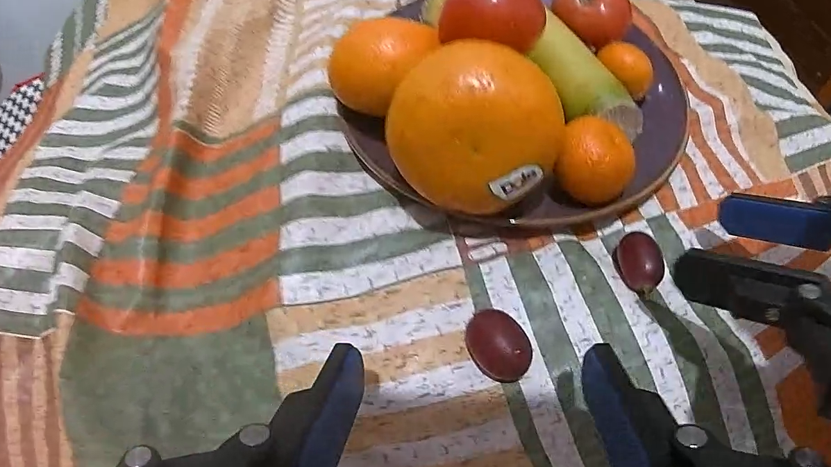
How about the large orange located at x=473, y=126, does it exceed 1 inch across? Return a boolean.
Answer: true
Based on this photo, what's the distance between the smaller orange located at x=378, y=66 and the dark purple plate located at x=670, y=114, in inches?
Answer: 6.0 inches
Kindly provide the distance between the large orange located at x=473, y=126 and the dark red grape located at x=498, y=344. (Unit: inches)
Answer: 2.9 inches
